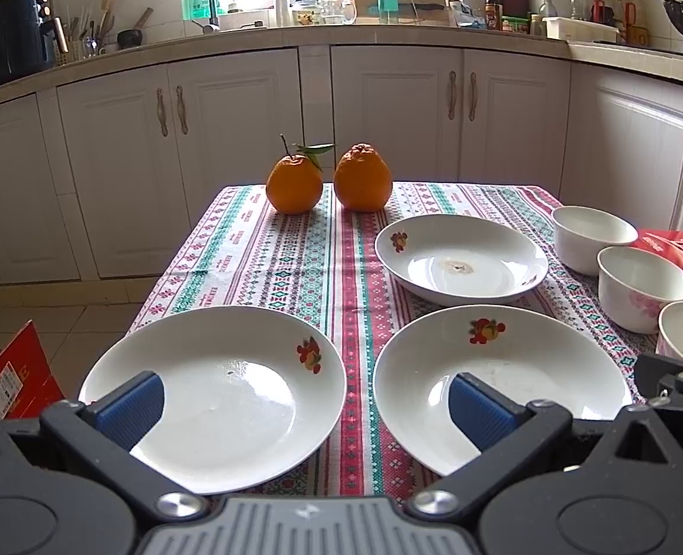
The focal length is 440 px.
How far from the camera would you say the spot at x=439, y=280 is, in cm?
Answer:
about 44 cm
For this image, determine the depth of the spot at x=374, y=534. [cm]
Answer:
about 5 cm
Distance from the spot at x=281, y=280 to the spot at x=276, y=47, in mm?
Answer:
about 878 mm
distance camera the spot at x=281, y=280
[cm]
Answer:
about 45 cm
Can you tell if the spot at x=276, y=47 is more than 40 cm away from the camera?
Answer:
yes
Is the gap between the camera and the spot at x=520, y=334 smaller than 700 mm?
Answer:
yes
